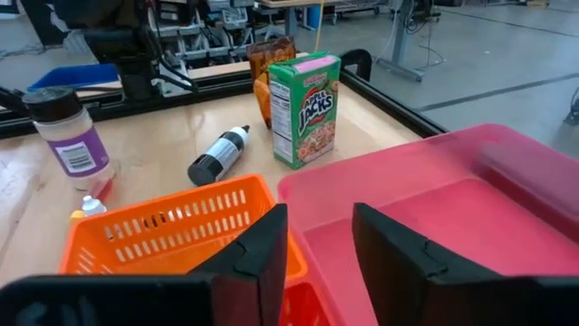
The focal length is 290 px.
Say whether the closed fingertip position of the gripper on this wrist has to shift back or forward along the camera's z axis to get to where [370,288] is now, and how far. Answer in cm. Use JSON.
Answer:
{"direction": "back", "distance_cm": 2.1}

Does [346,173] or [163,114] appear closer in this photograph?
[346,173]

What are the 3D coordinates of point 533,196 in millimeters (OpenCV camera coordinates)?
(237, 30, 285)

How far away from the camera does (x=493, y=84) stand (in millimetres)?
2559

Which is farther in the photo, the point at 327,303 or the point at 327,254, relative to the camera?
the point at 327,254

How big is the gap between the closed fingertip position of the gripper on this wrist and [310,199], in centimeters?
15.8

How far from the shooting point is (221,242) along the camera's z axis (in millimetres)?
275

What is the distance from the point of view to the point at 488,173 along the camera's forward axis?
0.320 metres

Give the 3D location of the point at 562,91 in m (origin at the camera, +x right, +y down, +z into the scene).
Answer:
(2.236, -0.605, 2.406)

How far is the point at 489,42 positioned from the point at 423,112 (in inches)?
90.94

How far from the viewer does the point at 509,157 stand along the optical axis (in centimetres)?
29.6

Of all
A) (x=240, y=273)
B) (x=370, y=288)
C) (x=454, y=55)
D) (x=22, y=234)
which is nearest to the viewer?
(x=240, y=273)

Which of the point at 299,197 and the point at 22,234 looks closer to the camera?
the point at 299,197

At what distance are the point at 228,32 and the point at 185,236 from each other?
1968 millimetres

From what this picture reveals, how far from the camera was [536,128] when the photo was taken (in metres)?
1.971

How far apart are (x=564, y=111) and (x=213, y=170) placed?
2.796 metres

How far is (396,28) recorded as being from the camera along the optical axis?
2649mm

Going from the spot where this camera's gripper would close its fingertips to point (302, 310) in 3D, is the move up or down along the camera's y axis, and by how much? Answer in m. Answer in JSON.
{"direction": "down", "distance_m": 0.073}

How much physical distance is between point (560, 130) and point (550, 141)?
20.2 cm

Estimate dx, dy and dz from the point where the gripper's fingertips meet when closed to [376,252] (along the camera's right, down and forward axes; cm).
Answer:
(1.3, 0.6, -2.7)

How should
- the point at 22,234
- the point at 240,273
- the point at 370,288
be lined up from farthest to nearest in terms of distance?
1. the point at 22,234
2. the point at 370,288
3. the point at 240,273

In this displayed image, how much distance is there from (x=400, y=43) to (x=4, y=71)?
394.3 cm

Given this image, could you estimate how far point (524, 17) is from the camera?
4.461 m

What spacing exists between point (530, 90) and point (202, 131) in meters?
2.996

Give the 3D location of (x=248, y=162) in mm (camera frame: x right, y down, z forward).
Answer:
(-56, -3, 377)

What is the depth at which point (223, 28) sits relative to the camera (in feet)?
6.380

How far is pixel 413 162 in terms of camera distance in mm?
292
